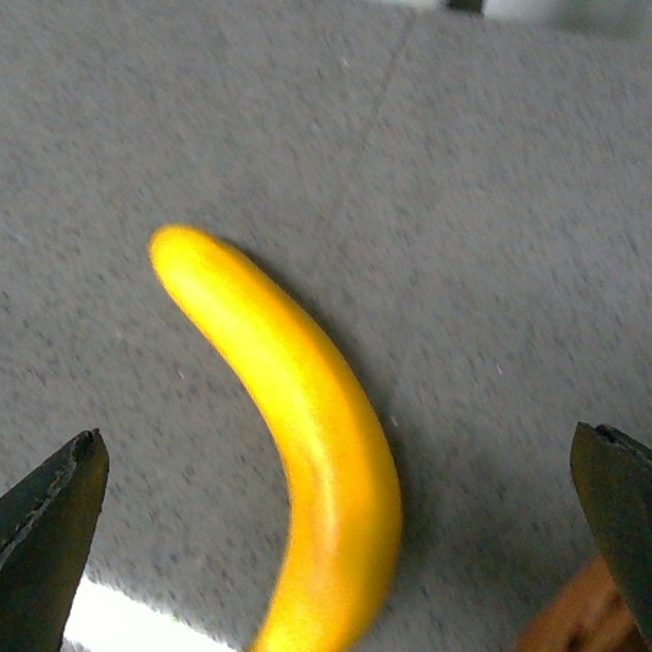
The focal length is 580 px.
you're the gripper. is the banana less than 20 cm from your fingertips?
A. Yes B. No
A.
